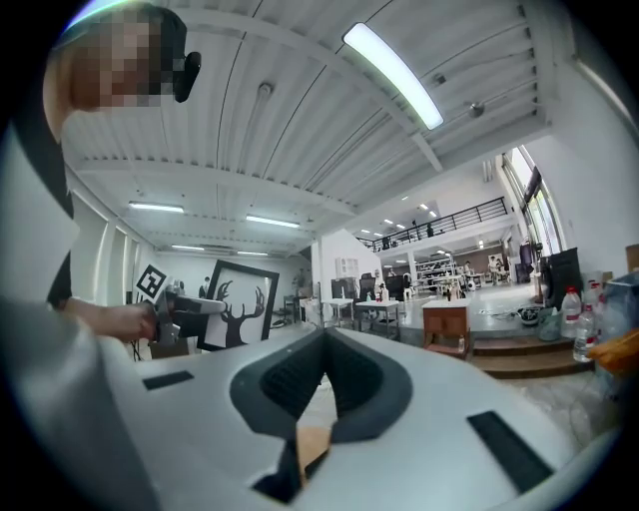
Q1. Which is at less depth: the spot at (388, 162) or the spot at (350, 139)?
A1. the spot at (350, 139)

Q2. Which is at less depth: the spot at (406, 147) or the spot at (238, 207)?
A2. the spot at (406, 147)

Q3. Which is at less depth: the spot at (341, 289) or the spot at (428, 340)?
A3. the spot at (428, 340)

Q4. What's the camera depth reading for the spot at (428, 311)?
A4. 1.71 m

